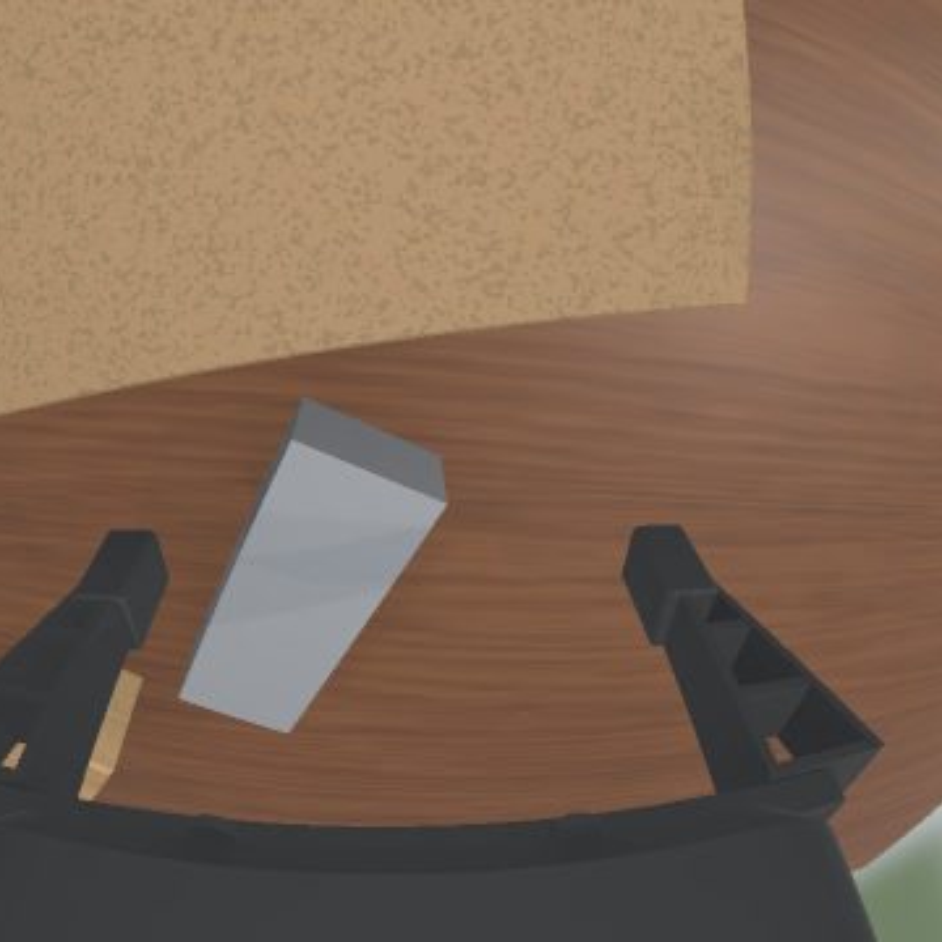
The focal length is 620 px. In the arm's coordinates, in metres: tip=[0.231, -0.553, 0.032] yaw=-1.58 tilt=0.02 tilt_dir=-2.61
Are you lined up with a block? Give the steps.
Block: pixel (312, 563)
Spot straight below the gripper: (393, 522)
Gap right in the image ≈ -0.016 m
Gap up in the image ≈ -0.010 m
Image right, in the arm's axes = (cos(yaw), sin(yaw)) = (cos(-1.58), sin(-1.58)) = (-0.009, -1.000)
Image up, in the arm's axes = (-sin(yaw), cos(yaw)) = (1.000, -0.009)
Move = gap right · image right + gap up · image up = -0.016 · (-0.009, -1.000) + (-0.010) · (1.000, -0.009) = (-0.010, 0.016) m
Goal = tip + move = (0.231, -0.553) + (-0.010, 0.016) = (0.221, -0.537) m
Distance to move = √((-0.010)² + 0.016²) = 0.019 m
Lined up (within 0.02 m)? 0.019 < 0.02, so yes
